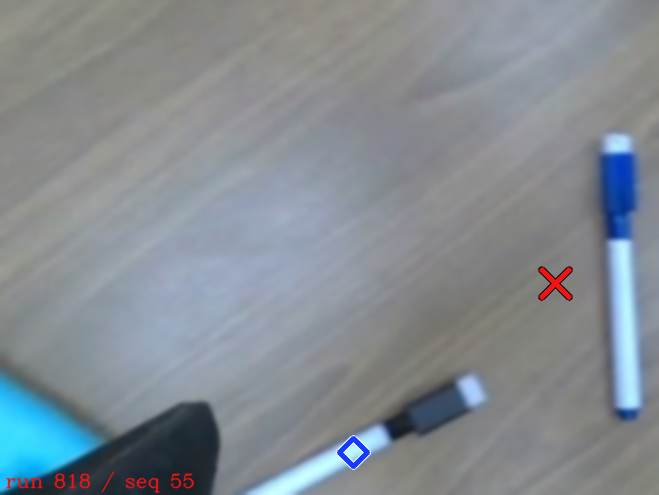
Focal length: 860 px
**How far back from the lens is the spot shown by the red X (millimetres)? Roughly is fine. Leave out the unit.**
330

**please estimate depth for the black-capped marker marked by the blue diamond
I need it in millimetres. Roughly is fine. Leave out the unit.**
325

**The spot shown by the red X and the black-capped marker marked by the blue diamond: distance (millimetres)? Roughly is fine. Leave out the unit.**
102

